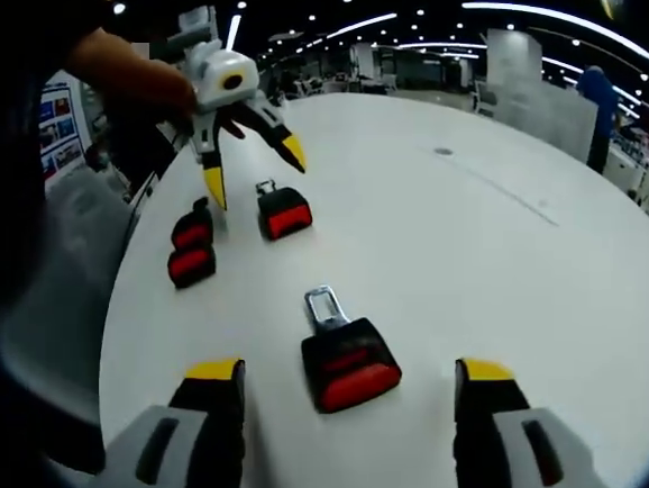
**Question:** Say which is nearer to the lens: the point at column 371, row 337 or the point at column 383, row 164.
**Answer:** point at column 371, row 337

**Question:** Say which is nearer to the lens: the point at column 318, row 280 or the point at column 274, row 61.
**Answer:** point at column 318, row 280

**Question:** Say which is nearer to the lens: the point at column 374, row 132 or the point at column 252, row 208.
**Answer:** point at column 252, row 208

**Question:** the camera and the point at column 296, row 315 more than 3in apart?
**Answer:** Yes

